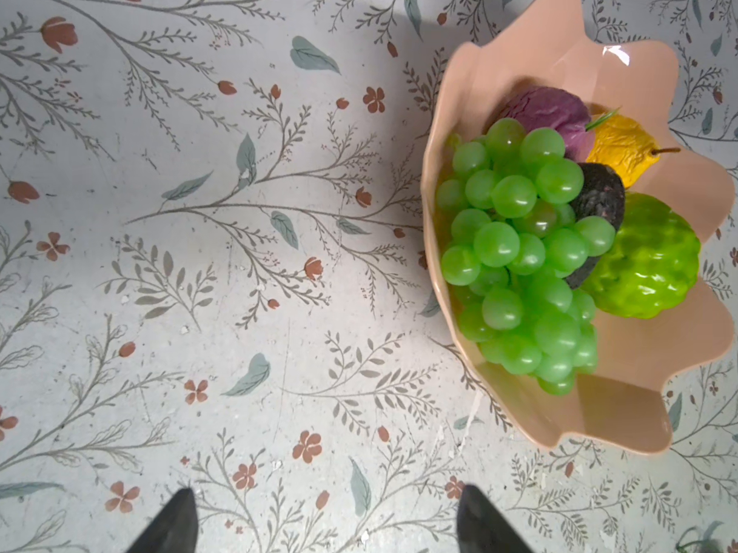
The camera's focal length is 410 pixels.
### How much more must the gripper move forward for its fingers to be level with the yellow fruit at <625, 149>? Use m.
About 0.191 metres.

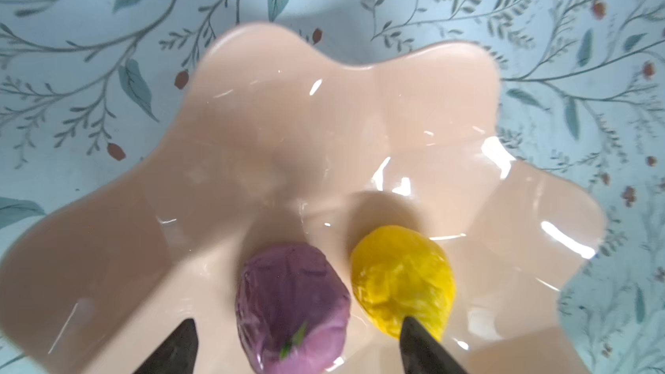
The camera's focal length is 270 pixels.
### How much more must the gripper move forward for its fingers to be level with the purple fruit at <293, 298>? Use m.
About 0.016 metres.

